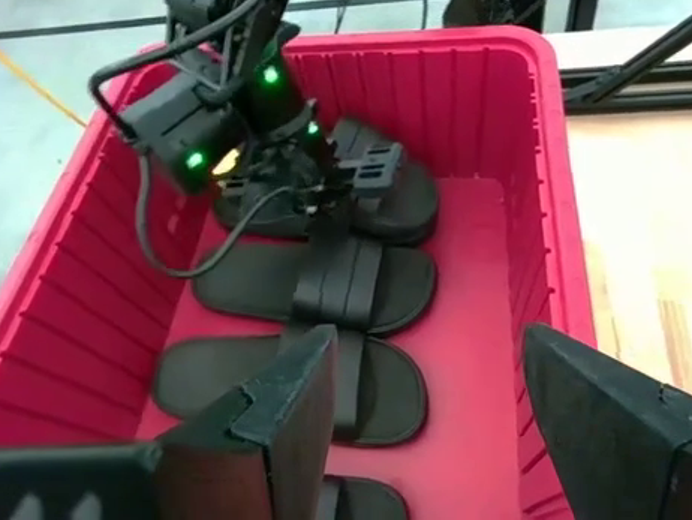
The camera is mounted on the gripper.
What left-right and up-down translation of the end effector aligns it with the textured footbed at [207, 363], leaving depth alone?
Slide 19.5 centimetres left and 21.8 centimetres down.
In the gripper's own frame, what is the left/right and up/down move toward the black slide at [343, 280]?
The gripper should go 5.5 centimetres left and 14.0 centimetres down.
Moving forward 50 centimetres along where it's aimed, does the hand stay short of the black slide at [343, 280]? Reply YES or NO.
NO
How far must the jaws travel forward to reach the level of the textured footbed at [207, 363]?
33.2 centimetres forward.
